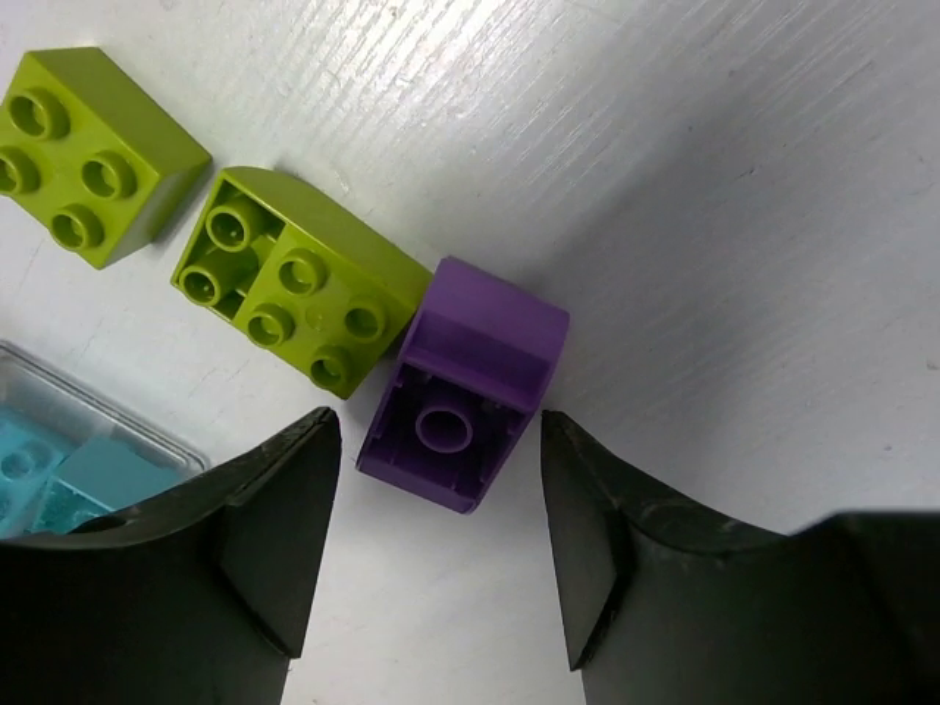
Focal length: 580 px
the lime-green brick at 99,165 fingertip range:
94 mm.
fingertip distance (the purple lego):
33 mm.
